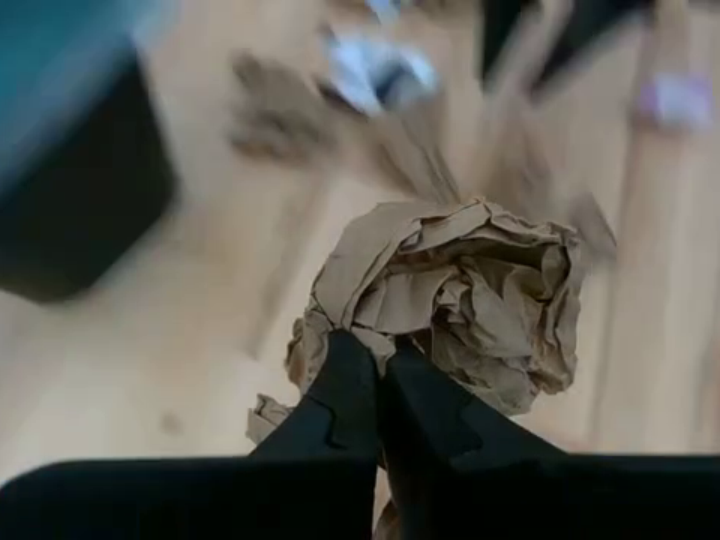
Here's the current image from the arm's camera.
A straight line from the brown paper wad at (458, 300) to the spot at (465, 435) would be 67 mm long.
Relative to the camera, the brown paper wad at (458, 300) sits at a depth of 128 mm.
The spot at (399, 348) lies at a distance from the spot at (710, 171) of about 425 mm.
Between the spot at (411, 242) and the spot at (165, 432), the distance is 263 mm.
Seen from the camera, the spot at (122, 170) lies at a depth of 296 mm.
From the look of it, the spot at (680, 257) is 375 mm from the camera.
